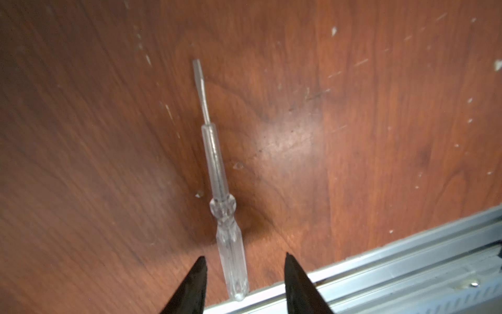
What forward distance along the approach axis separates the fingertips from the metal rail in centimeters? Return JSON.
Answer: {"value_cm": 3.3}
how far is the screwdriver off the gripper centerline, left or right in centimeters? Return JSON. Count left as positive.
Answer: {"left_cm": 1.4}
left/right + up/down from the gripper axis to the metal rail
[centimeters] Return JSON. Count left and up as positive.
Answer: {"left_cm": -13.3, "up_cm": -4.9}
how far ahead along the gripper direction is the screwdriver
[centimeters] Return JSON.
Answer: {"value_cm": 1.2}
